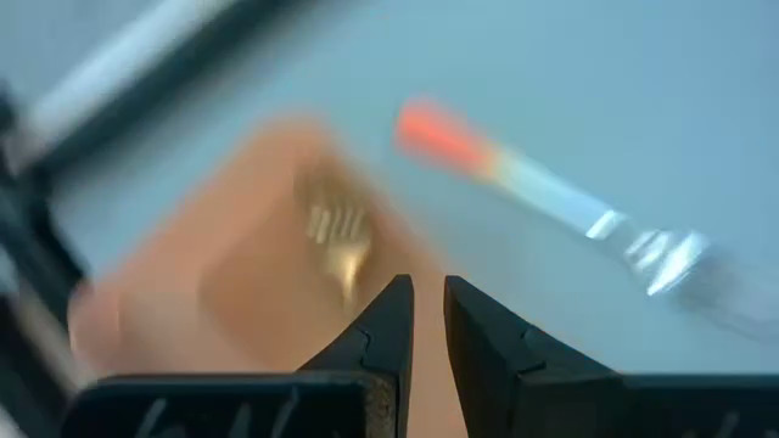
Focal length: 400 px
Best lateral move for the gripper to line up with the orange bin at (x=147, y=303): left.
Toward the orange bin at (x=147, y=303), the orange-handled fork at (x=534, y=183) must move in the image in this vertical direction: down.
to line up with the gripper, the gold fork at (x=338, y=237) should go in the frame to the right.
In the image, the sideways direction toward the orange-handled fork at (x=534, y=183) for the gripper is right.
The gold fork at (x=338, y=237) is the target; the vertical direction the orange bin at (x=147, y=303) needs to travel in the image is up.
